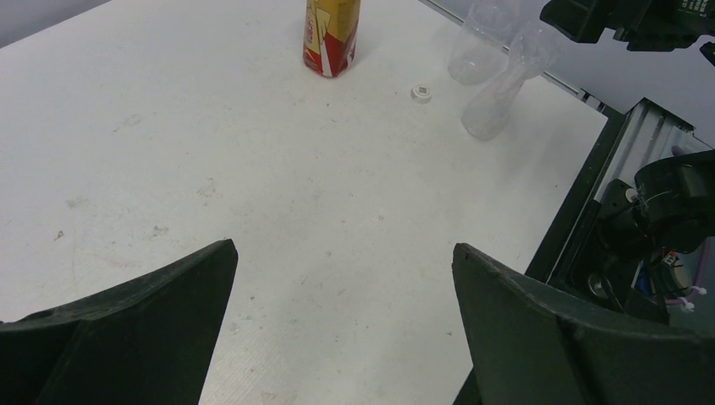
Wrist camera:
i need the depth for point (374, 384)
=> I'd say 35.8 centimeters.
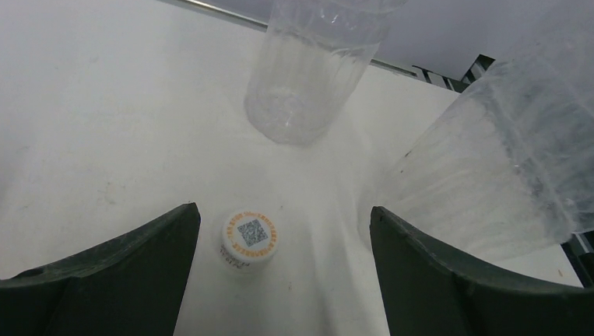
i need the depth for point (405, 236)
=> I'd say 10.5 centimeters.
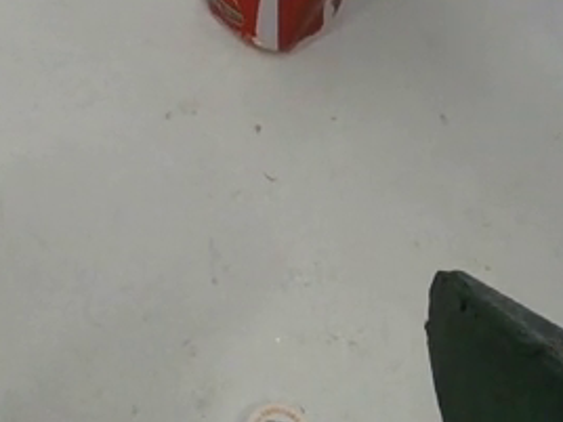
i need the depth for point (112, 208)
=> I'd say 41.8 centimeters.
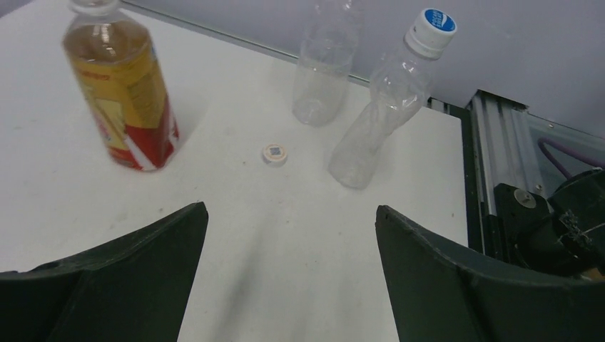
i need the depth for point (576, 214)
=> I'd say 27.1 centimeters.
